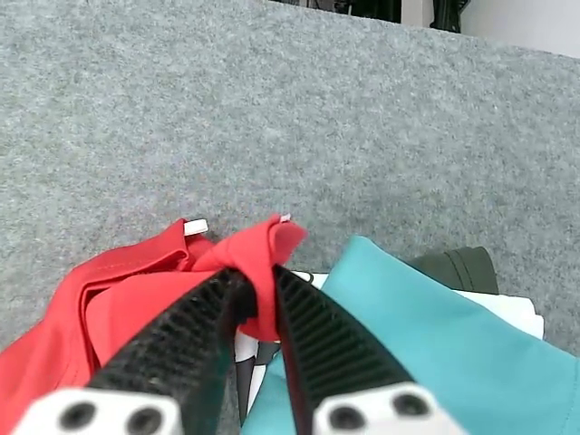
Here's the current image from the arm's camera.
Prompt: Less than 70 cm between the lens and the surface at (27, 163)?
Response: Yes

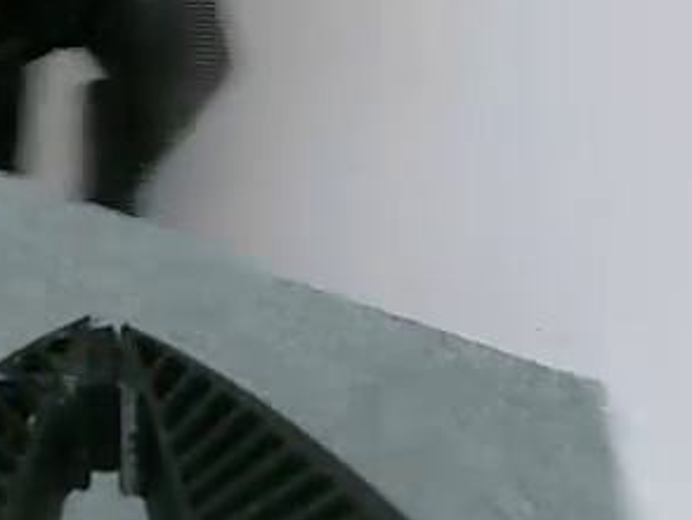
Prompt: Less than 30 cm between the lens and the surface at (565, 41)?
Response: No

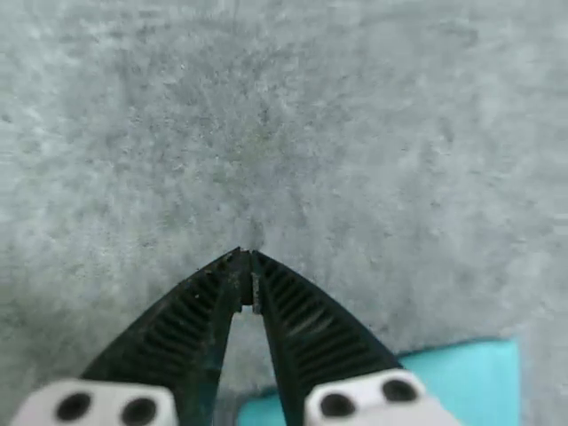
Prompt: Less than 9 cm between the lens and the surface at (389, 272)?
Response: No

